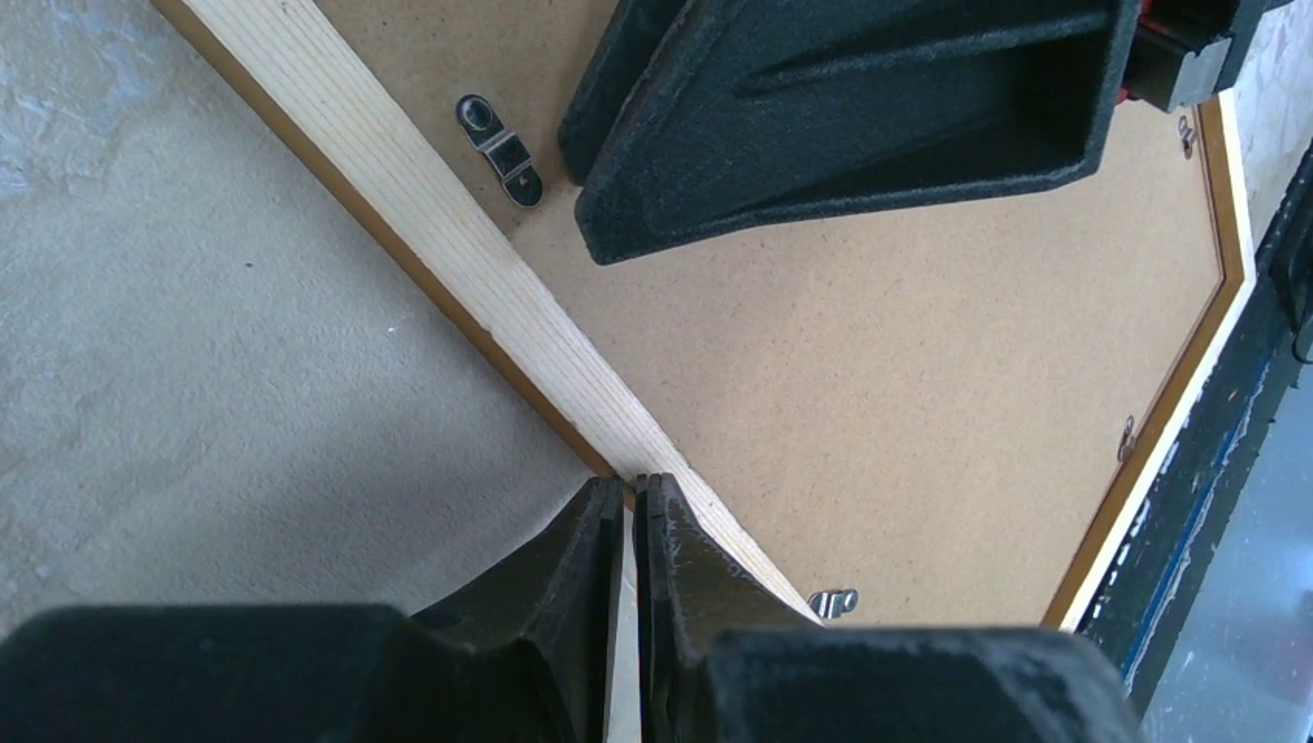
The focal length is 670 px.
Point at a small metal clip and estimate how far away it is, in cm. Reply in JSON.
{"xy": [494, 140], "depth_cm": 12.8}
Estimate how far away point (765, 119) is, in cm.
10.0
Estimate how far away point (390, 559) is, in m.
0.139
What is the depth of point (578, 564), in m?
0.093
